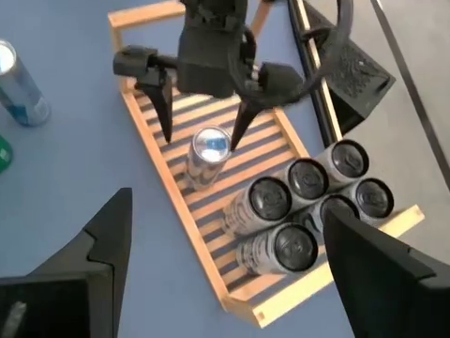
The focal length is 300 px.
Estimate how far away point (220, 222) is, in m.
0.478
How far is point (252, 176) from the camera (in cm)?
52.2
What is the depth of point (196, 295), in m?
0.442
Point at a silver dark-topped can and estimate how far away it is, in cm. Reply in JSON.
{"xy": [259, 207], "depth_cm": 34.5}
